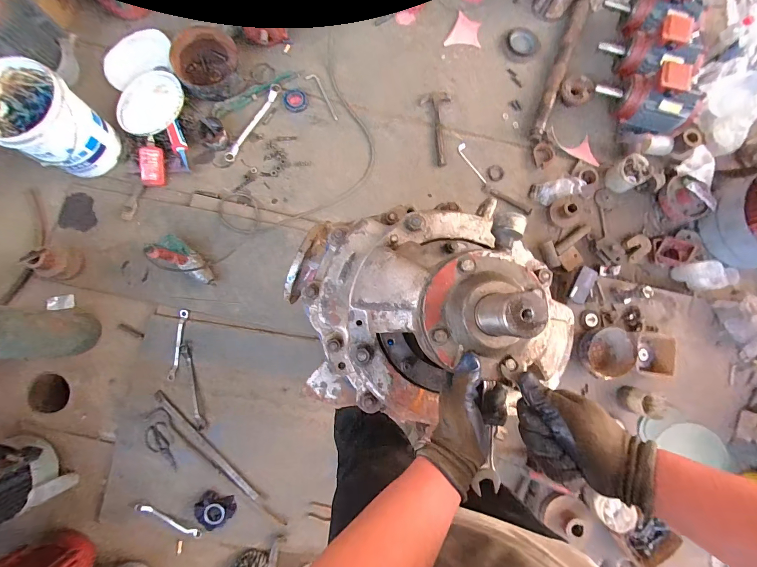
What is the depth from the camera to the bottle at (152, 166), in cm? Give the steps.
Edge pixels: (149, 140), (154, 187)
True size across the line of sight ~ 18.5 cm
Size in the image = sqrt((154 - 149)**2 + (187 - 140)**2) = 47 px
Focal length ~ 340 px
Distance = focal length * true size / size in the image = 340 * 18.5 / 47 = 133.8 cm
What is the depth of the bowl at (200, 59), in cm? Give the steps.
Edge pixels: (204, 26), (204, 99)
True size across the line of sight ~ 29.9 cm
Size in the image = 99 - 26 = 73 px
Distance = focal length * true size / size in the image = 340 * 29.9 / 73 = 139.3 cm
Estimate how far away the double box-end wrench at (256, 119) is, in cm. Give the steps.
Edge pixels: (279, 85), (227, 162)
True size across the line of sight ~ 38.8 cm
Size in the image = sqrt((279 - 227)**2 + (162 - 85)**2) = 93 px
Distance = focal length * true size / size in the image = 340 * 38.8 / 93 = 141.8 cm
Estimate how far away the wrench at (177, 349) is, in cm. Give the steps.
Edge pixels: (184, 308), (172, 380)
True size across the line of sight ~ 27.3 cm
Size in the image = sqrt((184 - 172)**2 + (380 - 308)**2) = 73 px
Distance = focal length * true size / size in the image = 340 * 27.3 / 73 = 127.2 cm
